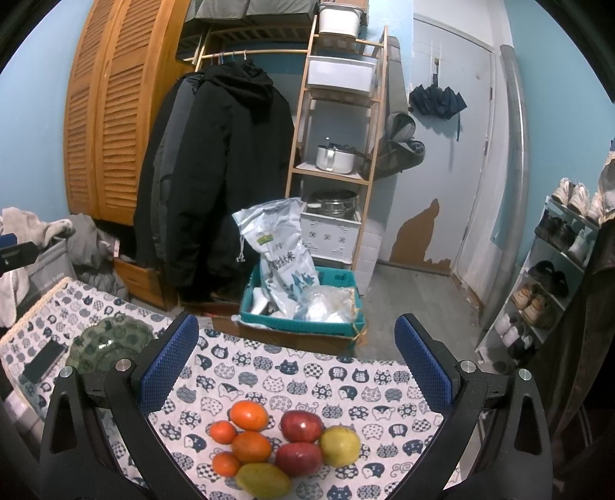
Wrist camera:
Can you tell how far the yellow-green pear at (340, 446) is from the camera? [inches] The yellow-green pear at (340, 446) sits about 10.7 inches away.
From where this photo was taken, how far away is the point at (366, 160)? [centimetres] About 90.2 centimetres.
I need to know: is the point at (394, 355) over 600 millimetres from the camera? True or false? true
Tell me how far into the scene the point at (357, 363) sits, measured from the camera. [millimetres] Close to 469 millimetres.
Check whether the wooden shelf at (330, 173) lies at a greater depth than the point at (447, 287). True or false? false
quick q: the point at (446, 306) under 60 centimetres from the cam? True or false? false
